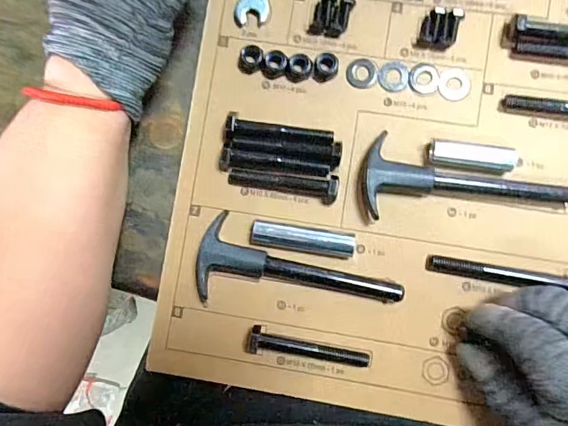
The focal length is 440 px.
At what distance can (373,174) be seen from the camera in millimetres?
272

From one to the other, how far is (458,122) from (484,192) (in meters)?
0.048

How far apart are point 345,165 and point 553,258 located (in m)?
0.145

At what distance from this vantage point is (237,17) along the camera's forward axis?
0.979ft

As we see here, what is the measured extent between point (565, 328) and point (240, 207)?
196 mm

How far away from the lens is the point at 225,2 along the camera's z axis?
30.0 centimetres

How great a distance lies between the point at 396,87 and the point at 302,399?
212 millimetres

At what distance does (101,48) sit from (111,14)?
19 mm

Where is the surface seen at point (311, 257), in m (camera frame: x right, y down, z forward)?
(0.018, 0.029, 0.286)

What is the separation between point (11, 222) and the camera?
22.9 cm

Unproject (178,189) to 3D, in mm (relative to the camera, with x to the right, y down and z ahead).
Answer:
(-71, -16, 296)

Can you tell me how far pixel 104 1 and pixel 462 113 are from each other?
223 millimetres

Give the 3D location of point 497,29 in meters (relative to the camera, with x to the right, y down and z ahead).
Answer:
(0.140, -0.120, 0.288)

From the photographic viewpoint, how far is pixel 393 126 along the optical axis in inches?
11.40

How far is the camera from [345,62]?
0.294m

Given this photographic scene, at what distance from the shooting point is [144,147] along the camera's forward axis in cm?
30.3

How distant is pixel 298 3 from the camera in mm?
299

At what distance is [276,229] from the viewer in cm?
28.0
